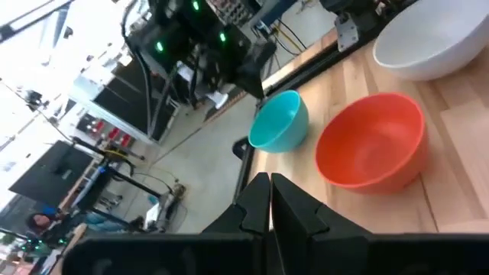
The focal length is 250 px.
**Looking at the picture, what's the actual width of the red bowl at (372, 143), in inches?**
~5.6 inches.

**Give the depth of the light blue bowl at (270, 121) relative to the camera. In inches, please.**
~23.5 inches.

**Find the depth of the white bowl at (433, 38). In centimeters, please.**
~40.4 centimeters.

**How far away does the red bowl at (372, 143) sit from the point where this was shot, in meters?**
~0.383 meters.

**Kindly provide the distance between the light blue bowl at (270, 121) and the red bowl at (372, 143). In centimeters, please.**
~25.8 centimeters.

